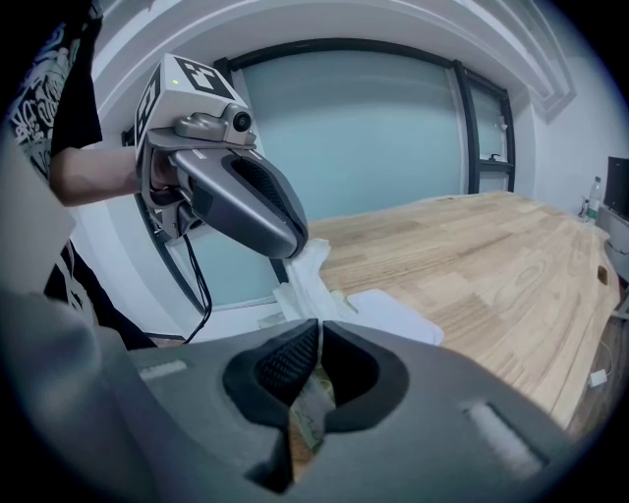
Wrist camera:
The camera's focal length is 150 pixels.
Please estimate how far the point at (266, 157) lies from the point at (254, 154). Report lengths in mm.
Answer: 846
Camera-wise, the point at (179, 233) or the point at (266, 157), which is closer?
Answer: point at (179, 233)
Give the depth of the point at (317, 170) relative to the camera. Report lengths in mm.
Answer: 854
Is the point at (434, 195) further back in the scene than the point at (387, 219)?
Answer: yes
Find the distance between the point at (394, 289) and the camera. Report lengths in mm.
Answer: 211
